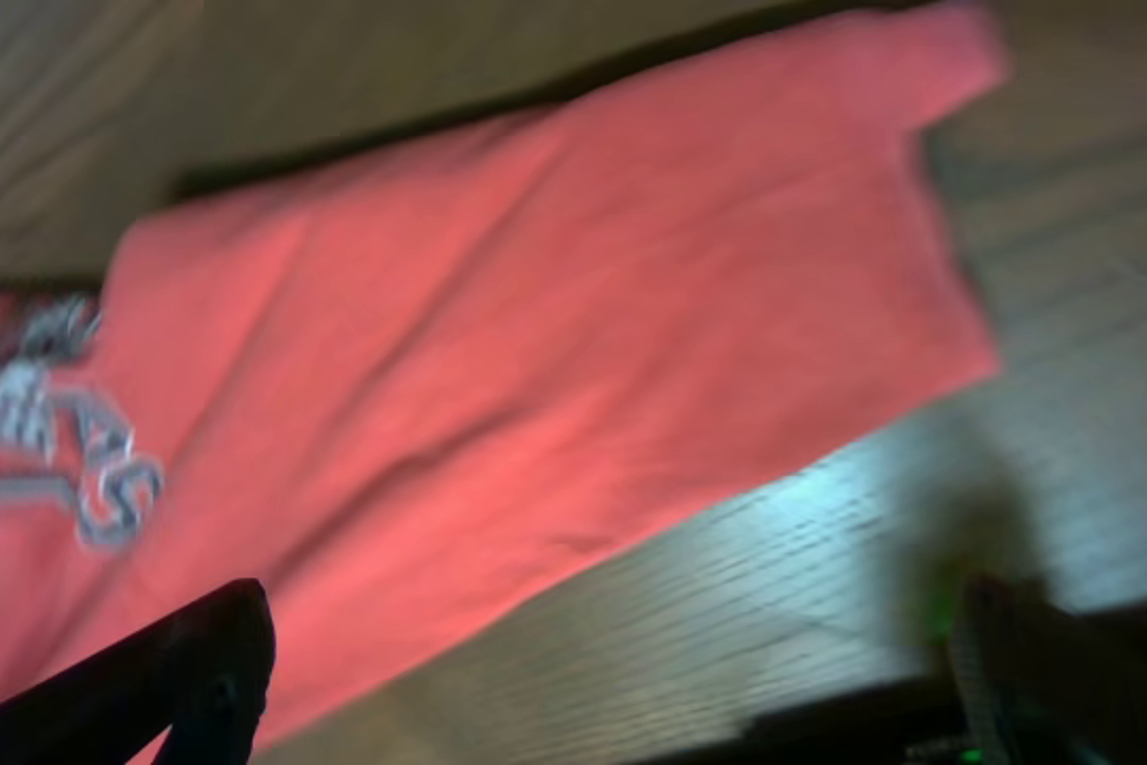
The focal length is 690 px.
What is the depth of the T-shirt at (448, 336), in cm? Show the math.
True span ≈ 19.4 cm
Edges: (392, 147), (525, 597)
Span in the image = sqrt((525 - 392)^2 + (597 - 147)^2) = 469 px
Distance from the camera = focal length * true span / span in the image = 690 * 19.4 / 469 = 28.5 cm
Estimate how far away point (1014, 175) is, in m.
0.201
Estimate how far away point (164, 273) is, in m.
0.295
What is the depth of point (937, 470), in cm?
23.9
